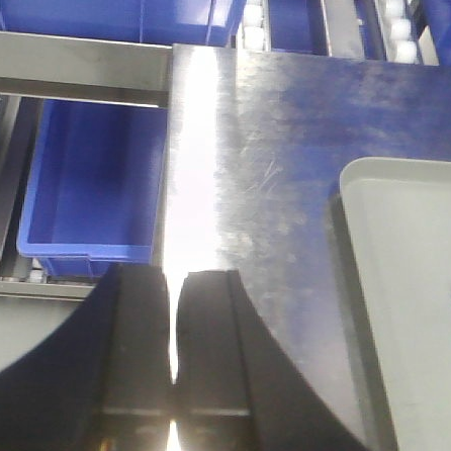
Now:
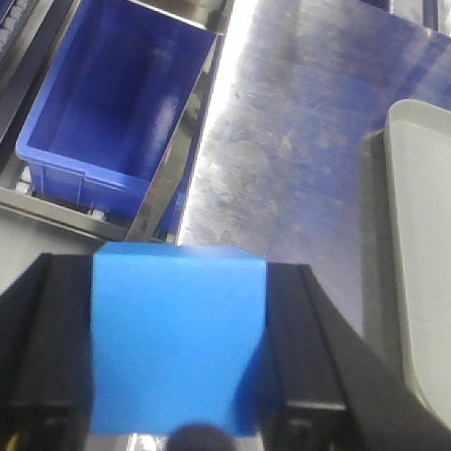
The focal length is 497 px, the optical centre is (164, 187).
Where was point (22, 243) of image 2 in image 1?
[52, 321]
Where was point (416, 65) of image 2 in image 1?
[364, 107]
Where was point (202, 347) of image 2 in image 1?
out of view
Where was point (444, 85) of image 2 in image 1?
[397, 120]
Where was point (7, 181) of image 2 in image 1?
[21, 272]
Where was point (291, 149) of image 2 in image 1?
[252, 245]
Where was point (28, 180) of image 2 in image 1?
[40, 267]
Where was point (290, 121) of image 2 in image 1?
[246, 214]
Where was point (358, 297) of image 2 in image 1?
[348, 396]
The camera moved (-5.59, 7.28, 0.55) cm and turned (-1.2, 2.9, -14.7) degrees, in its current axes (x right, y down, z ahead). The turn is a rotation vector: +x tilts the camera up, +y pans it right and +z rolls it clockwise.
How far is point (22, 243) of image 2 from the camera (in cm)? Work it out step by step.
Same point in image 1: (52, 321)
Lens distortion: small
With the camera's turn undone = (52, 321) rotated by (1.2, -2.9, 14.7) degrees = (-3, 276)
Disparity in y = 276 − 243 = 33 px
Pixels from centre = 276 − 187 = 89 px
Depth = (focal length × move down − pixels from centre × move ahead) / disparity = (497 × 7.28 − 89 × 0.55) / 33 = (3618.16 − 48.95) / 33 = 3569.21 / 33 = 108.2 cm
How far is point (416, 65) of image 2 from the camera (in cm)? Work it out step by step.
Same point in image 1: (364, 107)
Lens distortion: small
With the camera's turn undone = (364, 107) rotated by (1.2, -2.9, 14.7) degrees = (351, 147)
Disparity in y = 147 − 65 = 82 px
Pixels from centre = 147 − 187 = -40 px
Depth = (focal length × move down − pixels from centre × move ahead) / disparity = (497 × 7.28 − (-40) × 0.55) / 82 = (3618.16 − (-22)) / 82 = 3640.16 / 82 = 44.4 cm
